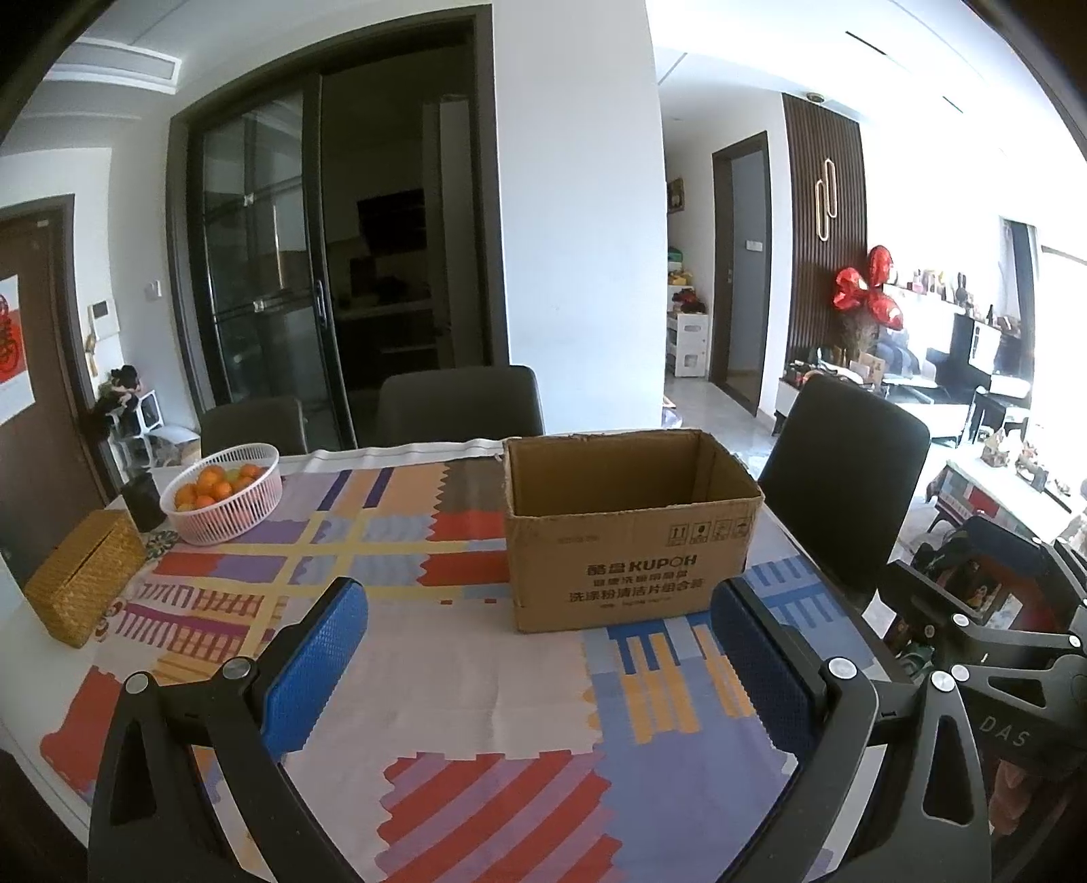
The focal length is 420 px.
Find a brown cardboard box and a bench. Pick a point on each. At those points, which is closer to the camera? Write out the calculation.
Brown cardboard box: pixel (629, 537), depth ~ 34.5 cm
Bench: pixel (435, 653), depth ~ 38.5 cm
Compare the depths: 34.5 < 38.5
Answer: brown cardboard box
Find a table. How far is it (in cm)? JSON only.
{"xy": [476, 680], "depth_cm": 35.5}
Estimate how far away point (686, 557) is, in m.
0.36
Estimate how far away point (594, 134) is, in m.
1.14
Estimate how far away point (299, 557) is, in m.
0.52
